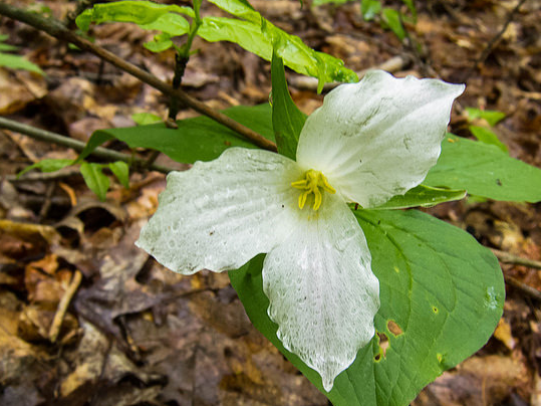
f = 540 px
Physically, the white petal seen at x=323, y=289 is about 62 millimeters in length.
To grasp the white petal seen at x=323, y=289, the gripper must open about 36 millimeters.
